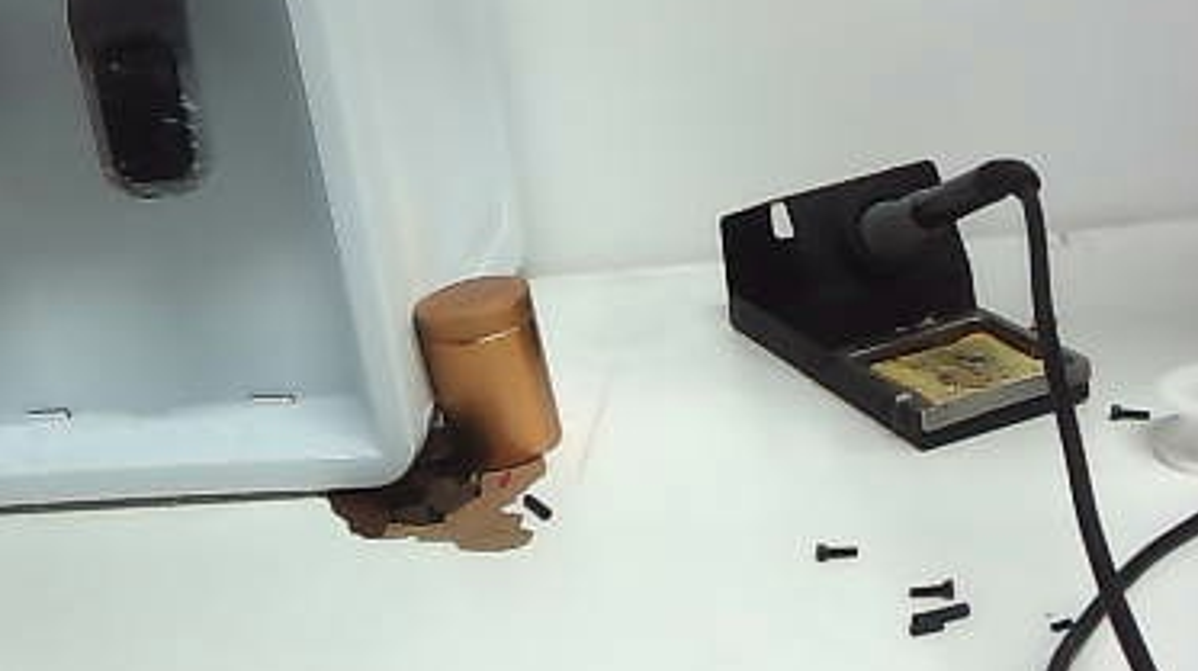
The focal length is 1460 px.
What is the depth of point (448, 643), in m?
0.46
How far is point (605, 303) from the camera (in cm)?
72.2
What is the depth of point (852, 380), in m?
0.57
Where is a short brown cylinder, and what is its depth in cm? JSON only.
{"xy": [480, 325], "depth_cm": 55.2}
